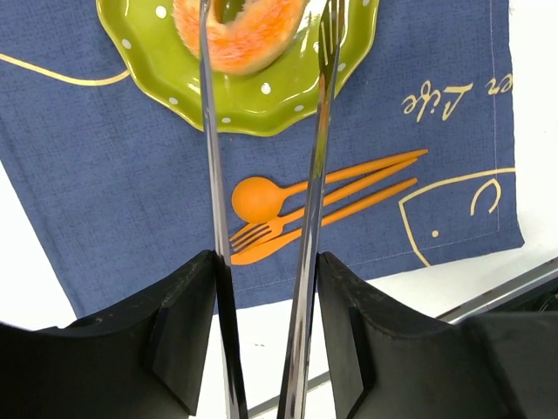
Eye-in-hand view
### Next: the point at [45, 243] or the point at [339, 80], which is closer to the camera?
Going with the point at [339, 80].

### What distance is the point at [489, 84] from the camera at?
Somewhere near 27.9 centimeters.

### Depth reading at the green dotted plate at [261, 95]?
I'd say 26.4 centimeters.

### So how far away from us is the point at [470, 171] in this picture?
30.5 centimeters, roughly.

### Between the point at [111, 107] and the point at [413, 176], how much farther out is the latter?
Around 4.1 centimeters deeper.

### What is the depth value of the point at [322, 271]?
Depth: 12.9 centimeters.

